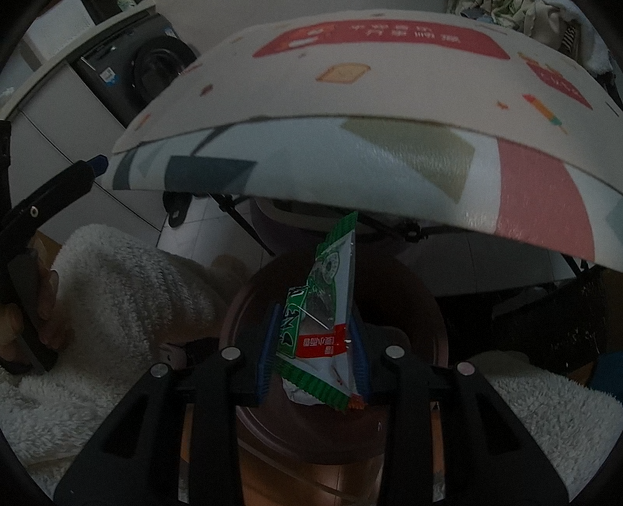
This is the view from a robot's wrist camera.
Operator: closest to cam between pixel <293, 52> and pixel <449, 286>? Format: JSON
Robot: {"result": "pixel <293, 52>"}
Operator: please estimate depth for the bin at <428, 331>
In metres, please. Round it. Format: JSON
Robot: {"result_m": 0.23}
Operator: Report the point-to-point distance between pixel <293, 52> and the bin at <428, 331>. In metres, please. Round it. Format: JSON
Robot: {"result_m": 0.38}
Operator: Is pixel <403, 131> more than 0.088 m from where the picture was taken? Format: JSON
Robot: {"result": true}
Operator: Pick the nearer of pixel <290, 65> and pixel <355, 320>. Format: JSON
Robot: {"result": "pixel <355, 320>"}
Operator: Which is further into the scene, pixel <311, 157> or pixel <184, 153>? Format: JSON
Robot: {"result": "pixel <184, 153>"}
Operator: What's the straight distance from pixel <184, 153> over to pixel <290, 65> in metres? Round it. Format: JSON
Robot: {"result_m": 0.15}
